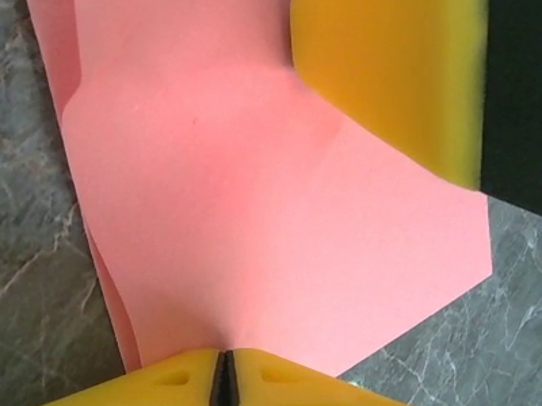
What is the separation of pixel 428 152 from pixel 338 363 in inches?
2.37

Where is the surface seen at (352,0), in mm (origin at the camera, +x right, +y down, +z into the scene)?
(11, -27, 72)

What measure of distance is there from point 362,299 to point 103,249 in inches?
2.26

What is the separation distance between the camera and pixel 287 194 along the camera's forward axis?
97mm

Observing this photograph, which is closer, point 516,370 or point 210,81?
point 210,81

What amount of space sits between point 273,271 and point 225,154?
24 millimetres

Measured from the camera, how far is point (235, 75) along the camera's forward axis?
0.09 metres

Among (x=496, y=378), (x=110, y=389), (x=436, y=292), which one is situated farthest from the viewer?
(x=496, y=378)

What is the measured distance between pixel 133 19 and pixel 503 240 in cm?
11.0

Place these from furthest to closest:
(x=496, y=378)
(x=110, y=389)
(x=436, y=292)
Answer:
(x=496, y=378), (x=436, y=292), (x=110, y=389)

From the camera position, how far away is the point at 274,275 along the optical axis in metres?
0.10

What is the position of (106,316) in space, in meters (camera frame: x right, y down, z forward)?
(-0.025, 0.017, 0.081)

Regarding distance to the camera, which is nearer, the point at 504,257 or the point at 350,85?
the point at 350,85

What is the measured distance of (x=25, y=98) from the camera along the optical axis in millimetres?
68

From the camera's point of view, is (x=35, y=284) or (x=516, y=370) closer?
(x=35, y=284)

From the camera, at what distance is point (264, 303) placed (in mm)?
98

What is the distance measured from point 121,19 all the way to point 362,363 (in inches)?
3.37

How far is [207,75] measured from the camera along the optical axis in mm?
83

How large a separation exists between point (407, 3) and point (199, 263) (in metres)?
0.05

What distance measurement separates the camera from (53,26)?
6.8 centimetres

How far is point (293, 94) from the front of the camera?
93 mm

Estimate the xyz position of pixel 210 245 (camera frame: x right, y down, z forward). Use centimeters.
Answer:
(-1.0, 0.7, 8.9)

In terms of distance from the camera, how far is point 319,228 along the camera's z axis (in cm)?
10.2
